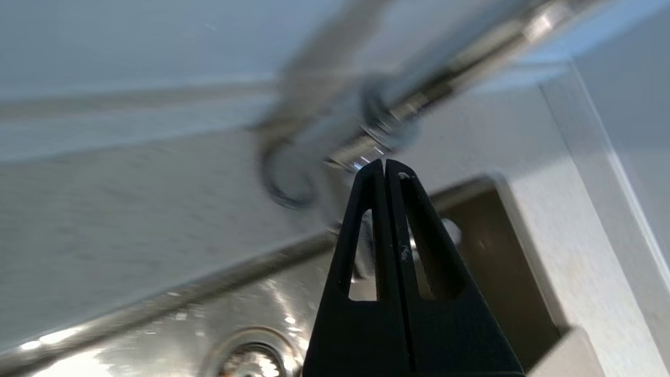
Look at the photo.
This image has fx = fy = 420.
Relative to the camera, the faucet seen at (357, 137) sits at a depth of 217 millimetres.
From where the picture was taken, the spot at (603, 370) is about 435 millimetres away.
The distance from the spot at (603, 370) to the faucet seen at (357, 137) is 415 millimetres.
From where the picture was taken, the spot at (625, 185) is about 502 millimetres away.
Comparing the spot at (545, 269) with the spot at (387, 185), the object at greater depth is the spot at (545, 269).
